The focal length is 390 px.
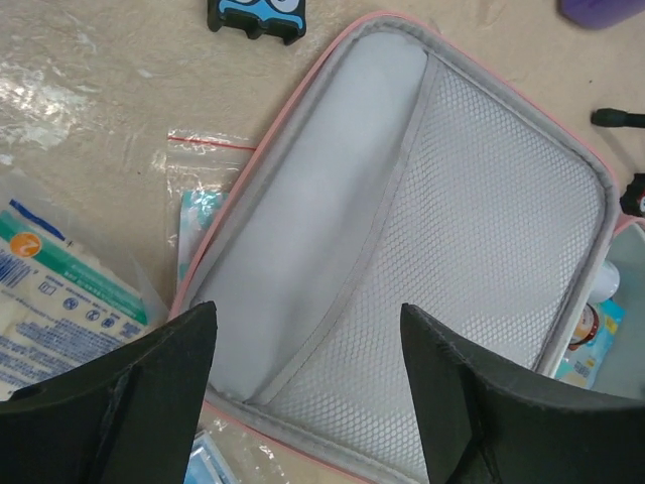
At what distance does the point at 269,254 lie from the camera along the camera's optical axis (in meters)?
0.205

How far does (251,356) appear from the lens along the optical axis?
19.6 cm

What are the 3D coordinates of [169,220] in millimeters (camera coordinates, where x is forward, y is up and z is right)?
(201, 13, -82)

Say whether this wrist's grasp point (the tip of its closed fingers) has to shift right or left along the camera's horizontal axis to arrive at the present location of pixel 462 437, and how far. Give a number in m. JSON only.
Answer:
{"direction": "right", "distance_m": 0.037}

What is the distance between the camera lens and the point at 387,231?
0.731 ft

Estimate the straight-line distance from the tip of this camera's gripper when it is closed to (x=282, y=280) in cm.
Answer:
5.9

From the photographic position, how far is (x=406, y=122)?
231 mm

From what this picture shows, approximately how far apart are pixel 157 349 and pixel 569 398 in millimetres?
88

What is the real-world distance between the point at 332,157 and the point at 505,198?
0.115 metres

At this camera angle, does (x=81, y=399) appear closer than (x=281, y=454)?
Yes

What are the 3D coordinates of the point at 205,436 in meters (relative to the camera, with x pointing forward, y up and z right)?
(0.223, -0.109, -0.071)

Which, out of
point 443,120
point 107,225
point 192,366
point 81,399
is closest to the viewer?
point 81,399

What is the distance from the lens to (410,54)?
0.236 m

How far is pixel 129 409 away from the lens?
0.271 feet

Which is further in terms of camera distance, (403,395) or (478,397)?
(403,395)

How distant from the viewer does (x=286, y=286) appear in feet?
0.670

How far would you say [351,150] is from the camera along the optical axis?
0.221m

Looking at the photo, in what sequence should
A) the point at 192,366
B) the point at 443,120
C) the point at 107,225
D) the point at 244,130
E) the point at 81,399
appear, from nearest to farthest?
the point at 81,399 < the point at 192,366 < the point at 107,225 < the point at 244,130 < the point at 443,120

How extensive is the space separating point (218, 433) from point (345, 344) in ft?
0.316

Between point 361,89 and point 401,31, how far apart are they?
0.051 meters

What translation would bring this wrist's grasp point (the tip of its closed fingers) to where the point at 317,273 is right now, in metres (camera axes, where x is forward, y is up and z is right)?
(0.061, 0.009, 0.002)

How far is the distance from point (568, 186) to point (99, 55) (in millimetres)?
280

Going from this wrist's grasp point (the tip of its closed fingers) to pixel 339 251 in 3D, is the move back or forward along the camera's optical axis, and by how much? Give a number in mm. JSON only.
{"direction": "forward", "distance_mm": 66}

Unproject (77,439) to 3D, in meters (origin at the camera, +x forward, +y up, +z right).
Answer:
(0.065, -0.033, -0.042)

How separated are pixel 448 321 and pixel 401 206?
7.4cm

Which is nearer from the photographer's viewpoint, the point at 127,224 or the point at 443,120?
the point at 127,224

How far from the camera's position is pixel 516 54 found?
0.323 m
